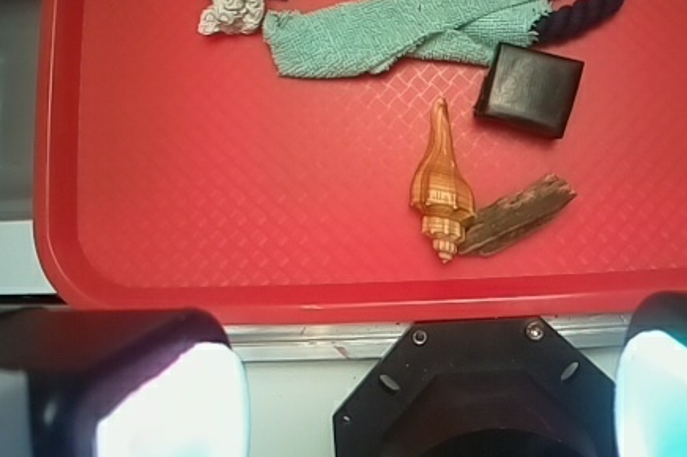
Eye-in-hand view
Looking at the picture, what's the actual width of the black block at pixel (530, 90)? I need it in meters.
0.047 meters.
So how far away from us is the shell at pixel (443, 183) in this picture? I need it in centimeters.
26.6 centimeters.
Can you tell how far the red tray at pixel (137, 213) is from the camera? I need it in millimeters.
290 millimeters.
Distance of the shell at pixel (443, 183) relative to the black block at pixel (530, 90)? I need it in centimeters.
6.5 centimeters.
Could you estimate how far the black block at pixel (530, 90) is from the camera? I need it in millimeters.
267 millimeters.
